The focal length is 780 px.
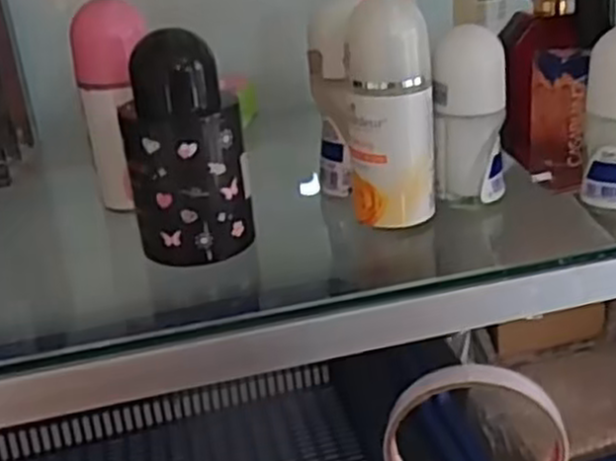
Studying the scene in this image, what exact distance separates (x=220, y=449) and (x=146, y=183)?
0.332 meters

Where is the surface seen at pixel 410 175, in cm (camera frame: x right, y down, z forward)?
(4.9, -2.7, 37.0)

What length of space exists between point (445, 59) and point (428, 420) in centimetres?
24.1

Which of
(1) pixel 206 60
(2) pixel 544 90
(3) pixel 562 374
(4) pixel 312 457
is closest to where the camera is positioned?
(1) pixel 206 60

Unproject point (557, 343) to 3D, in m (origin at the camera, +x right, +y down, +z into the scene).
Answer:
(0.175, 0.079, 0.539)

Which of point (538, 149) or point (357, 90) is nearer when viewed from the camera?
point (357, 90)

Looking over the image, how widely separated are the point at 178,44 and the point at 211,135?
0.042m

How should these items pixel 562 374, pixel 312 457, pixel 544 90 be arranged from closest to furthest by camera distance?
pixel 544 90, pixel 562 374, pixel 312 457

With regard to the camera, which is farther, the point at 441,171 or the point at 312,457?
the point at 312,457

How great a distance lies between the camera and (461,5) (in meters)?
0.482

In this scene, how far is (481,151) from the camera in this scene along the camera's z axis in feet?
1.253

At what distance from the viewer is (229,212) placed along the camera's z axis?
35.9 cm

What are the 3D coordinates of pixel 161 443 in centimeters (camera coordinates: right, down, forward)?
(-11.3, 16.7, 63.4)

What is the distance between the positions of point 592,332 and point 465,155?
22.5cm

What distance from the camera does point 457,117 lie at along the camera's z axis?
1.227 feet

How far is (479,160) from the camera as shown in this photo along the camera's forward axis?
15.10 inches

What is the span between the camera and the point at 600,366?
510 mm

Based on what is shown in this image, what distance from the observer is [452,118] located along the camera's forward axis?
0.375 m

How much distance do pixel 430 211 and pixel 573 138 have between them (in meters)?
0.081

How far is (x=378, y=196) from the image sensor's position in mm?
370

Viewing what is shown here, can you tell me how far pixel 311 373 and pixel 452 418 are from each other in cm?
20.2

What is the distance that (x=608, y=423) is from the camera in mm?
469

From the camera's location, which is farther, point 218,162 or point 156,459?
point 156,459
